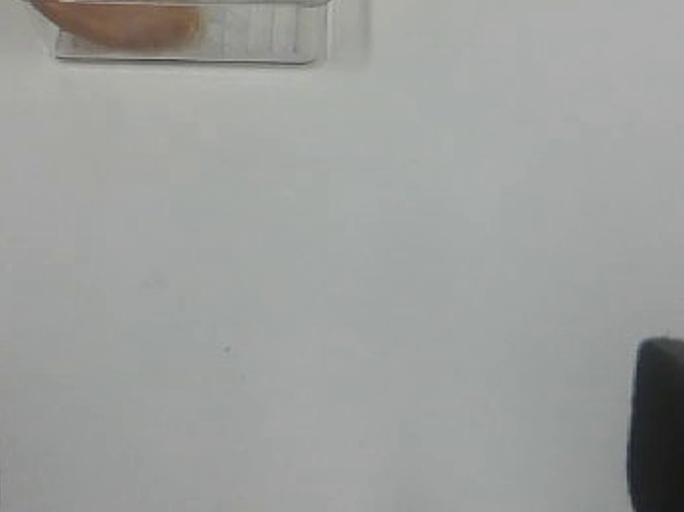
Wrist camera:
**How far from the camera would you say the surface at (73, 54) is? Give it in inches.**
Around 16.6 in

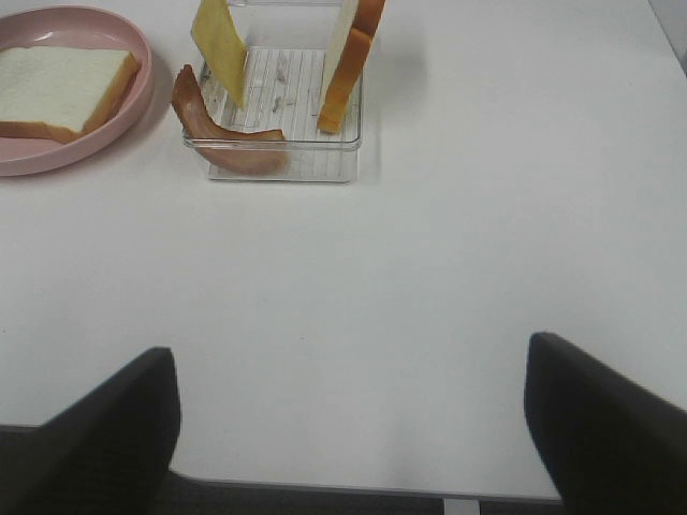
**How far from the camera would you say the surface at (308, 161) is? Give it in inches.**
Around 16.2 in

